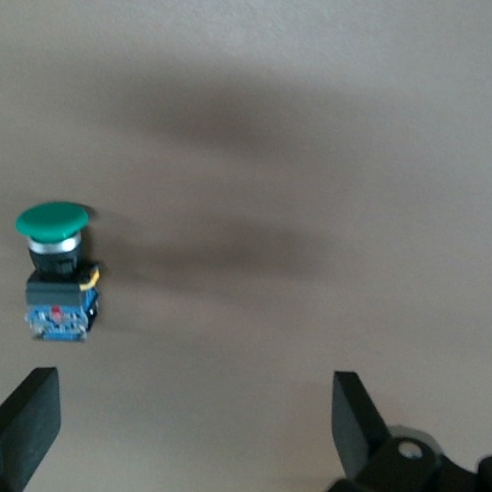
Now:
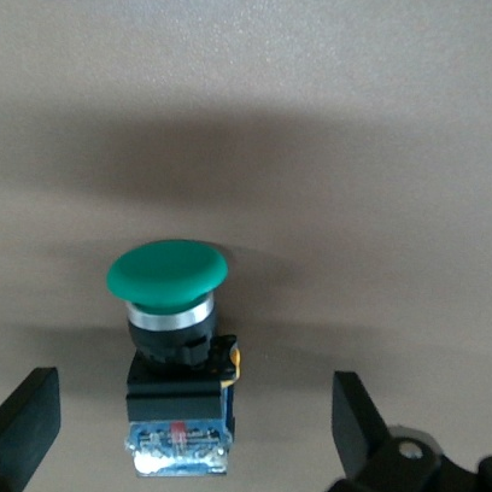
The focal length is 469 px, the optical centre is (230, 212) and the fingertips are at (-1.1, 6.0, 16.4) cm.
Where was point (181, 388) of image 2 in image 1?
[57, 287]
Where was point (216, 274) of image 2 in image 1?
[79, 223]
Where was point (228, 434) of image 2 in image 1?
[85, 317]
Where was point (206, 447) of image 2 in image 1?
[72, 323]
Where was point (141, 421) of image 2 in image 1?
[34, 305]
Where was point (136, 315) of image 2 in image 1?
[32, 243]
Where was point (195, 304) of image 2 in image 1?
[65, 240]
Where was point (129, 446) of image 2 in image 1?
[27, 320]
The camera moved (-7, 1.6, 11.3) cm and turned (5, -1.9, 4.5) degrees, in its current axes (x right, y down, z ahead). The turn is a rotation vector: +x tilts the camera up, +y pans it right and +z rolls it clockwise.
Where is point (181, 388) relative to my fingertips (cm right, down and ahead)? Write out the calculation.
Match in image 1: (57, 287)
Lens distortion: small
Corrected for the turn = (57, 287) rotated by (-5, 1.9, -4.5) degrees = (79, 341)
Shift in x = 79 - 181 = -102 px
Pixels from centre = 79 - 230 = -151 px
Depth = (focal length · move right - pixels from centre · move ahead) / shift = (469 · (-7) - (-151) · 11.3) / (-102) = (-3283 - (-1706.3)) / (-102) = -1576.7 / (-102) = 15.5 cm
Right of the camera = (x - centre x) · depth / focal length = (181 - 230) · 15.5 / 469 = -1.6 cm
Down from the camera = (y - centre y) · depth / focal length = (388 - 212) · 15.5 / 469 = 5.8 cm
Offset = (right, down, depth) - fingertips = (-1.6, 5.8, 15.5) - (-1.1, 6.0, 16.4) = (-0.5, -0.2, -0.9) cm
If I closed now, would that point be between the fingertips? yes
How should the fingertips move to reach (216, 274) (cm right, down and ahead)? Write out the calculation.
Match in image 1: (79, 223)
Lens distortion: small
Corrected for the turn = (79, 223) rotated by (-5, 1.9, -4.5) degrees = (98, 275)
Shift in x = 98 - 216 = -118 px
Pixels from centre = 98 - 230 = -132 px
Depth = (focal length · move right - pixels from centre · move ahead) / shift = (469 · (-7) - (-132) · 11.3) / (-118) = (-3283 - (-1491.6)) / (-118) = -1791.4 / (-118) = 15.2 cm
Right of the camera = (x - centre x) · depth / focal length = (216 - 230) · 15.2 / 469 = -0.5 cm
Down from the camera = (y - centre y) · depth / focal length = (274 - 212) · 15.2 / 469 = 2.0 cm
Offset = (right, down, depth) - fingertips = (-0.5, 2.0, 15.2) - (-1.1, 6.0, 16.4) = (0.6, -4.0, -1.2) cm
If I closed now, would that point be between the fingertips? no
